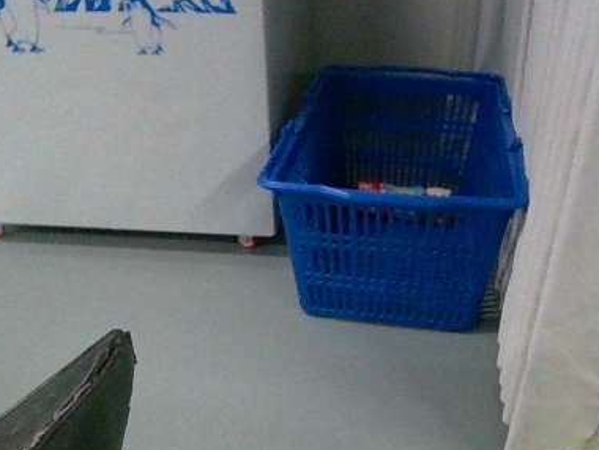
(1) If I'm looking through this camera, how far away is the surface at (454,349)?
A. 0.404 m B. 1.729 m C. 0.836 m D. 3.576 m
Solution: C. 0.836 m
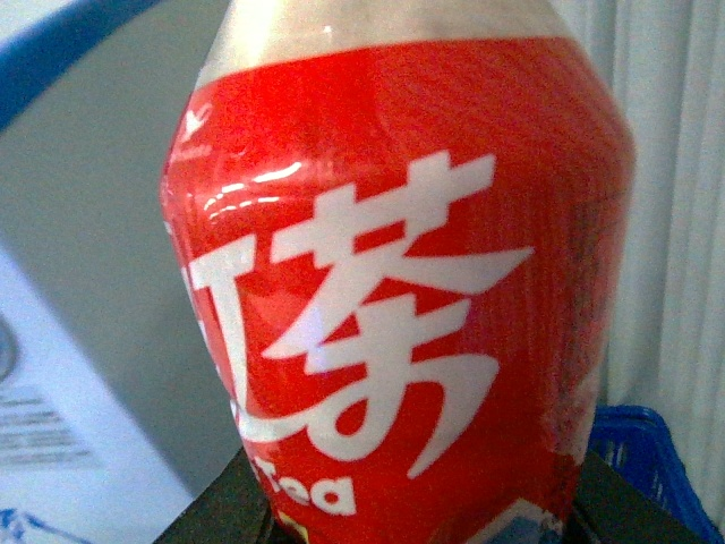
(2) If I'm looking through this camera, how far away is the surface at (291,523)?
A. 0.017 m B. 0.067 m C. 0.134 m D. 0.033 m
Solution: B. 0.067 m
